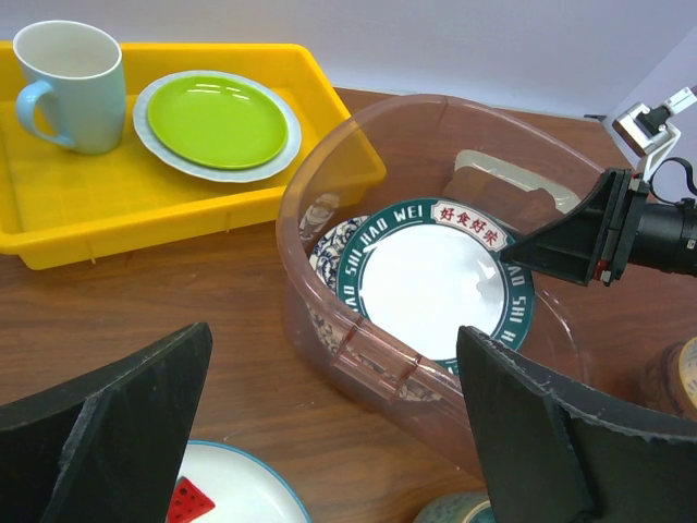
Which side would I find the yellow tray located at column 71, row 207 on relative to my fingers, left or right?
For alignment with the yellow tray located at column 71, row 207, the direction of travel is left.
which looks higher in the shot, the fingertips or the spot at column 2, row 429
The fingertips are higher in the shot.
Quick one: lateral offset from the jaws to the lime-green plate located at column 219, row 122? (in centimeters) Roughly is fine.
Centering the tool tip on the lime-green plate located at column 219, row 122 calls for a sideways translation of 14 cm left.
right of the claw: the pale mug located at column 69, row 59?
no
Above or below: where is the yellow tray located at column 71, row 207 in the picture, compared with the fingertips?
The yellow tray located at column 71, row 207 appears above the fingertips in the picture.
